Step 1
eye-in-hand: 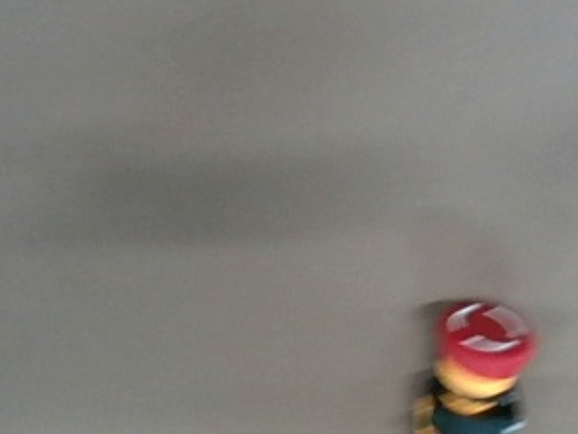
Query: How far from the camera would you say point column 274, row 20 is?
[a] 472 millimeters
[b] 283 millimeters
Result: b
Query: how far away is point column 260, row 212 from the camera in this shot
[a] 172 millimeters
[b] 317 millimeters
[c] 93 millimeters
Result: b
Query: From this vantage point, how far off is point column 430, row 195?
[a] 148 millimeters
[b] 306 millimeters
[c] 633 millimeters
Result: b
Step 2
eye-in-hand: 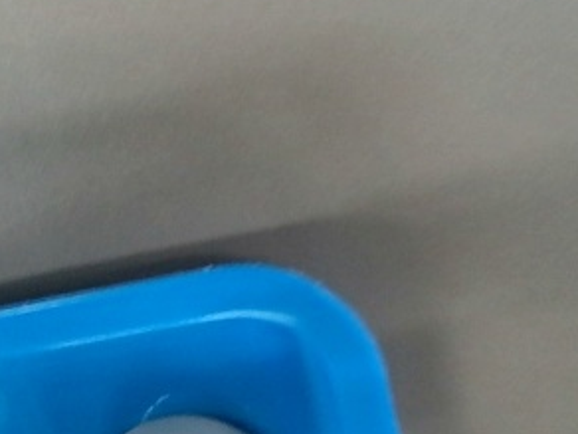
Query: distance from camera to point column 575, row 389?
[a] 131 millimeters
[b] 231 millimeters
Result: b
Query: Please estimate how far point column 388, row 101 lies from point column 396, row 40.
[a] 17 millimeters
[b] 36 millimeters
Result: a
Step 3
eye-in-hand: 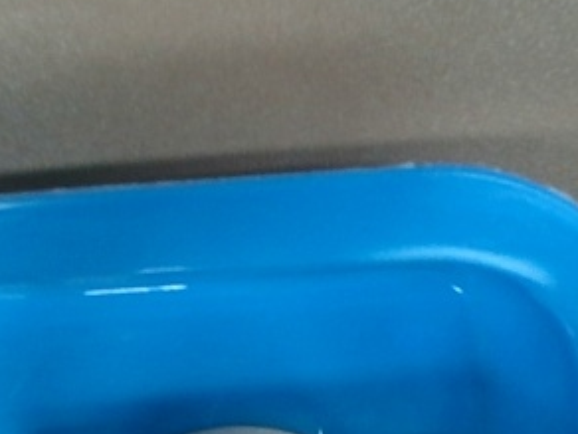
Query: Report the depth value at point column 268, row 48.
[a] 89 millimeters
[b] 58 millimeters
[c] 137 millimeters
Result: c
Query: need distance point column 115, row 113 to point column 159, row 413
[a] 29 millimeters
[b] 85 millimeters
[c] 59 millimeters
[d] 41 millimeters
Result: c
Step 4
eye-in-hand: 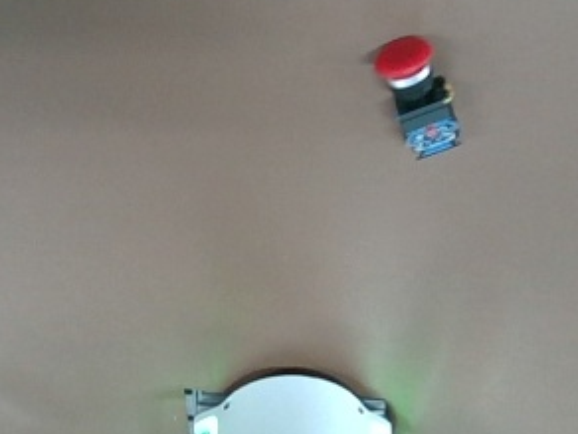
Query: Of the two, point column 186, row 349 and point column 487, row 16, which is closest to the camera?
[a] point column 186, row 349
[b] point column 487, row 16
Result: b
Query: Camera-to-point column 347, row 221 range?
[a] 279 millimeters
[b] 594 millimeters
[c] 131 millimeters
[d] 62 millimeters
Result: b
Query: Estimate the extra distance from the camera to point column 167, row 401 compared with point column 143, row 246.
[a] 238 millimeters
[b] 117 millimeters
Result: b
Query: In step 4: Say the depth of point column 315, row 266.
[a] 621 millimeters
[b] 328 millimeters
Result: a
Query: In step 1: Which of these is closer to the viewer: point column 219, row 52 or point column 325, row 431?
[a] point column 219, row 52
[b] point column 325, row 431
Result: a
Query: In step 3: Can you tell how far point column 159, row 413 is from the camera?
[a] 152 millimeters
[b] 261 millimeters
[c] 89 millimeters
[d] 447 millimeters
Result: a
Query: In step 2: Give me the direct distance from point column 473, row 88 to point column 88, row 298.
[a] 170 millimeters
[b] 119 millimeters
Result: b
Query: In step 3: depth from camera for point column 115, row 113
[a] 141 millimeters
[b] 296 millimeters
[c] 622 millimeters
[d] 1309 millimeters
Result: a
